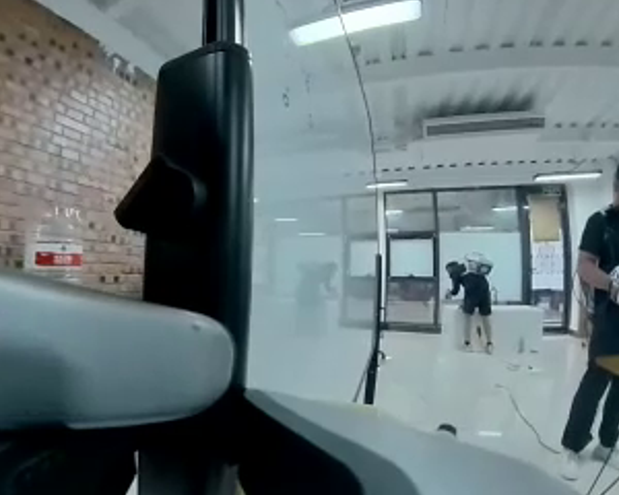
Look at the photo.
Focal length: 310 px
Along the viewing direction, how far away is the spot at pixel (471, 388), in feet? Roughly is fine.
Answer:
From where the picture was taken, the spot at pixel (471, 388) is about 8 feet away.
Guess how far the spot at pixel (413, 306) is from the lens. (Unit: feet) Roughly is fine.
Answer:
The estimated depth of the spot at pixel (413, 306) from the camera is 13 feet.
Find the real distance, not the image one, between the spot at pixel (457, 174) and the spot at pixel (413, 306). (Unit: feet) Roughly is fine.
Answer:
Taking depth into account, the spot at pixel (457, 174) and the spot at pixel (413, 306) are 5 feet apart.
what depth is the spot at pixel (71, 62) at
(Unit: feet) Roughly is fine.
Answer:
Seen from the camera, the spot at pixel (71, 62) lies at a depth of 3 feet.
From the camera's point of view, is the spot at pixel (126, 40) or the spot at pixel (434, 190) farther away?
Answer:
In terms of distance to the camera, between the spot at pixel (434, 190) and the spot at pixel (126, 40) the larger belongs to the spot at pixel (434, 190).
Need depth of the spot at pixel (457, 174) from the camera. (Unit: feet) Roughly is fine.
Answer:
The depth at the spot at pixel (457, 174) is 13 feet.
